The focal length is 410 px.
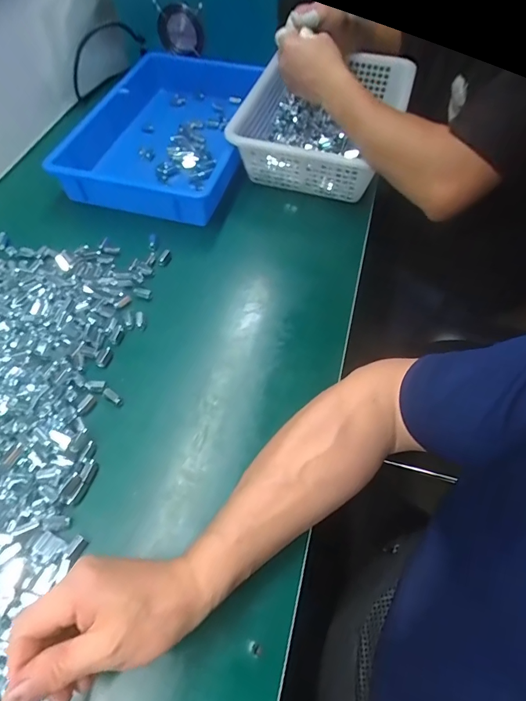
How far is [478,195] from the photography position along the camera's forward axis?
0.488 meters

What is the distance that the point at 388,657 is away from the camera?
330 mm

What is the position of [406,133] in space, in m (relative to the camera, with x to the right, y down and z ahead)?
(0.156, -0.235, 0.446)

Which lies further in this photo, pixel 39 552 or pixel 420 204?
pixel 420 204

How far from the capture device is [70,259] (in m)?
0.544

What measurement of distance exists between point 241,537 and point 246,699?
12.0 cm

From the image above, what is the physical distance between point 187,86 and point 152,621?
0.815 meters

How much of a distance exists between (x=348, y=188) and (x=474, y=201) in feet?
0.561

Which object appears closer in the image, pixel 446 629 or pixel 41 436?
pixel 446 629

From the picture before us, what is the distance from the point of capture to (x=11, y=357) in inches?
18.02

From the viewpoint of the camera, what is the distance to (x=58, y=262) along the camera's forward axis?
1.751ft

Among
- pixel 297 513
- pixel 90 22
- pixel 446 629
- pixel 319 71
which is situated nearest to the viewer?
pixel 446 629

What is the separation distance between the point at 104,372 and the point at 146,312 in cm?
9.2

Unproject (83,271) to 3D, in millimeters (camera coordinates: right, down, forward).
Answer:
(-233, -103, 535)

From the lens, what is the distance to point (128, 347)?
474 mm

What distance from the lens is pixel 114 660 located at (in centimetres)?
26.5

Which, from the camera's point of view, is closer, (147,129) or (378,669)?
(378,669)

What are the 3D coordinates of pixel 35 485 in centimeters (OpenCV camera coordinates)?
(-20.6, 12.3, 37.2)

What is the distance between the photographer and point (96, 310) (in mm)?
500

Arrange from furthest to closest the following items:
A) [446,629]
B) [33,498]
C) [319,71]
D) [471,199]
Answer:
[319,71] > [471,199] > [33,498] > [446,629]

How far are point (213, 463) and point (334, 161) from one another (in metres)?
0.421

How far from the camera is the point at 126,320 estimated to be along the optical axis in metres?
0.492

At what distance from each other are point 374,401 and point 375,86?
593 mm
